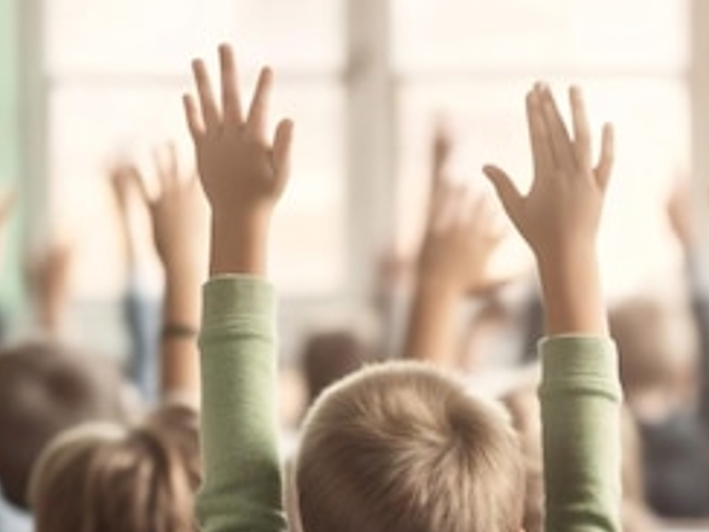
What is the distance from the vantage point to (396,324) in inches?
176

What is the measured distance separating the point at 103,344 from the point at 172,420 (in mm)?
5204

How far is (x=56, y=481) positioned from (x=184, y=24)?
547 cm

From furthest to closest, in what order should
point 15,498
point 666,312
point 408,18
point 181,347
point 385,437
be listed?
point 408,18 → point 666,312 → point 15,498 → point 181,347 → point 385,437

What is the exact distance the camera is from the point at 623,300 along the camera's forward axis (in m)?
4.78

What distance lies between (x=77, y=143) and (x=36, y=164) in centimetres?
15

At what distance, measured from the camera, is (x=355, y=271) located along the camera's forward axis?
25.0 feet

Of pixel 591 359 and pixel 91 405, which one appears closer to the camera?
pixel 591 359

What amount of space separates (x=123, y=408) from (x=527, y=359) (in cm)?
273

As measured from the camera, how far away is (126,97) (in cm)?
763

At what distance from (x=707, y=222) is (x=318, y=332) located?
3507mm

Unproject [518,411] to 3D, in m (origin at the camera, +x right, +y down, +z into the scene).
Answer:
(0.16, 0.15, 2.37)

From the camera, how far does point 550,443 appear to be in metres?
1.65

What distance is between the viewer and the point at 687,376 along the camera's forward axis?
203 inches

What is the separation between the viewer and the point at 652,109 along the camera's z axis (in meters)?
7.65

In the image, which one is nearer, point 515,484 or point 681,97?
point 515,484

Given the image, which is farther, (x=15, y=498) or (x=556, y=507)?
(x=15, y=498)

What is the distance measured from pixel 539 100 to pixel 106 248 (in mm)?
5990

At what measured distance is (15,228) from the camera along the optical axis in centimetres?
750

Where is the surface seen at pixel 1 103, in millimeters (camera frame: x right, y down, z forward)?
(-1087, -500, 7388)

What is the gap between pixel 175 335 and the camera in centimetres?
255

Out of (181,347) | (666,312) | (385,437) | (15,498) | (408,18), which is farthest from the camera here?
(408,18)

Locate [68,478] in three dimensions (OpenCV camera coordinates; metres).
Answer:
(-0.27, 0.20, 2.24)
